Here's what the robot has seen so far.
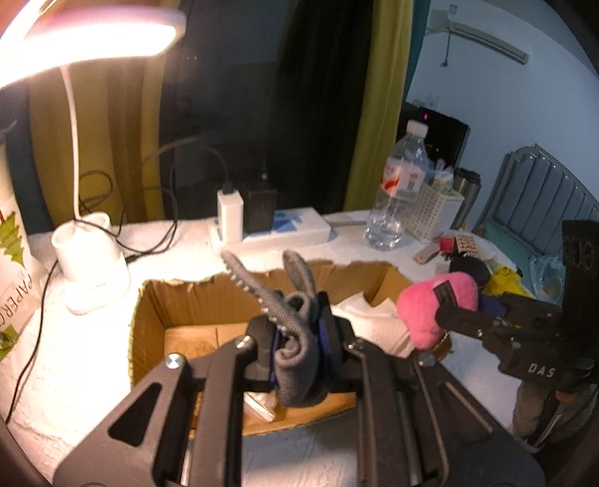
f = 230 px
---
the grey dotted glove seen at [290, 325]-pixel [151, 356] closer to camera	grey dotted glove seen at [290, 325]
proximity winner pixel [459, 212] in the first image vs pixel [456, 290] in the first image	pixel [456, 290] in the first image
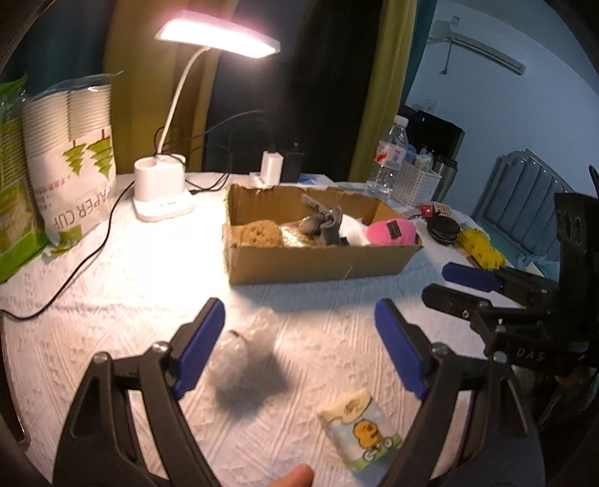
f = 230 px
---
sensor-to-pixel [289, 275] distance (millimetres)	260
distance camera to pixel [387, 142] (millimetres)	436
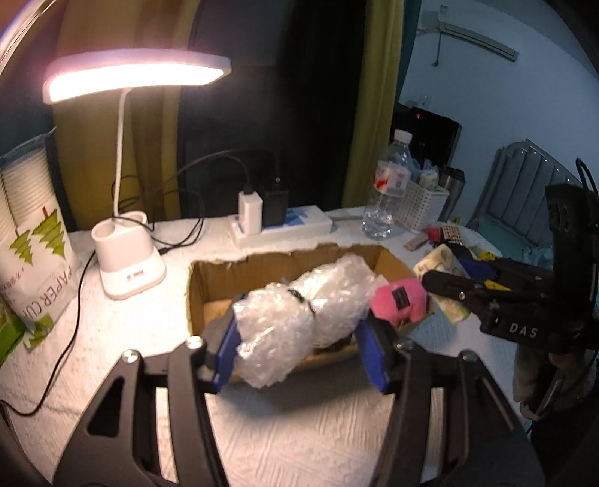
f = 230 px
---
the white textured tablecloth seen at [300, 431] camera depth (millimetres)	163
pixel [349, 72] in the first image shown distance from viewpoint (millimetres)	743
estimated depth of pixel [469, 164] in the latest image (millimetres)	1539
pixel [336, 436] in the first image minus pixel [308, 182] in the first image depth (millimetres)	-831
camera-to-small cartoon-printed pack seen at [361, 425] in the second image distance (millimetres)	127
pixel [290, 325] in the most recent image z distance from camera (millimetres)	87
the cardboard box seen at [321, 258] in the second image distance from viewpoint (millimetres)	248
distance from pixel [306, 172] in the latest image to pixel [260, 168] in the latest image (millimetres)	253
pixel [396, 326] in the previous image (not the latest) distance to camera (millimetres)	90
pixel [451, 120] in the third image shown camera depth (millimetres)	1311
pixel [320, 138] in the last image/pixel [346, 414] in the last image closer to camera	pixel [346, 414] in the last image
